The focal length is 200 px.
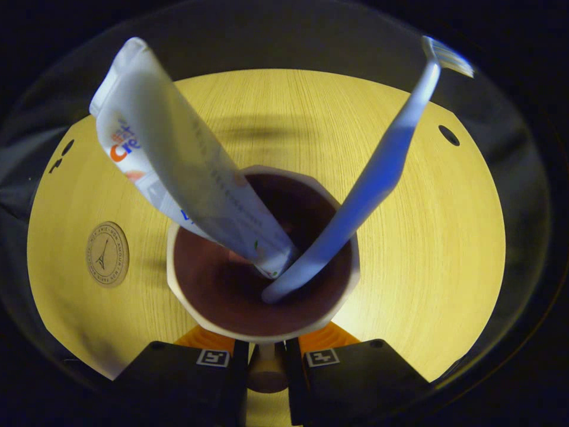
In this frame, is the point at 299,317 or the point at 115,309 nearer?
the point at 299,317

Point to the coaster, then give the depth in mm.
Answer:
(107, 254), 146 mm

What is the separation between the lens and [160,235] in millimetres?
159

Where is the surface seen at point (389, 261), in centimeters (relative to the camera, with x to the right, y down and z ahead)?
(10.6, 5.3, 16.4)

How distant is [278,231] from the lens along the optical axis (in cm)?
7.8

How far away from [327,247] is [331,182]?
0.133m

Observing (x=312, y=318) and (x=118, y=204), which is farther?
(x=118, y=204)

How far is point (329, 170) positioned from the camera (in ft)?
0.619

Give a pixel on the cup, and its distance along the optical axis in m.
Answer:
[224,289], 0.092 m

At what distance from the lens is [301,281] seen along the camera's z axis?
7.8 centimetres

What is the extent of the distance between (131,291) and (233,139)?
0.226 meters

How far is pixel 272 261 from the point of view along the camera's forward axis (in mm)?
79

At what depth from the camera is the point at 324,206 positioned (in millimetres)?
79

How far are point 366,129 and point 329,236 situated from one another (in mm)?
221

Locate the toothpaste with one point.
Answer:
[180,160]

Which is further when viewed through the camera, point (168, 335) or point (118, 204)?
point (118, 204)

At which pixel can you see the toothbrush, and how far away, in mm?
(376, 178), 47 mm

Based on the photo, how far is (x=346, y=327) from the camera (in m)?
0.143

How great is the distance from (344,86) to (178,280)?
1.175 feet

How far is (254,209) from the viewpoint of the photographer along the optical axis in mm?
63

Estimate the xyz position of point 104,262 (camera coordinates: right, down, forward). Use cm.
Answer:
(-21.2, 6.6, 14.2)
